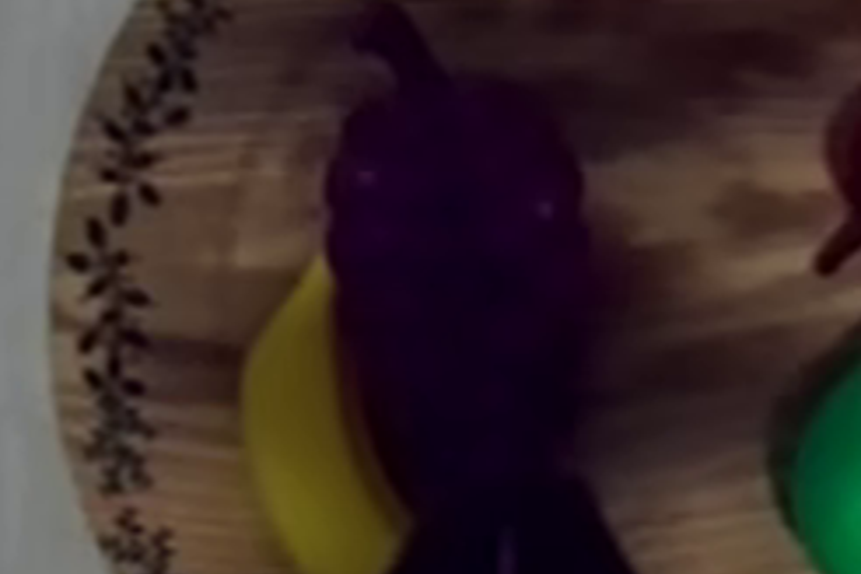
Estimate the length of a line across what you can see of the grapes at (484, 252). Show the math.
True span ≈ 6.2 cm
Endpoints: (331, 273), (591, 239)
Apparent span = √((591 - 331)² + (273 - 239)²) = 262 px
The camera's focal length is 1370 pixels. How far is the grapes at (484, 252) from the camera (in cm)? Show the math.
Depth = focal length × true span / apparent span = 1370 × 6.2 / 262 = 32.4 cm
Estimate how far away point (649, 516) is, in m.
0.345
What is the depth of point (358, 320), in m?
0.319
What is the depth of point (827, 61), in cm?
34.5
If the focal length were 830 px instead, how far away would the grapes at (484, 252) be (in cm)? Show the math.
Depth = focal length × true span / apparent span = 830 × 6.2 / 262 = 19.6 cm
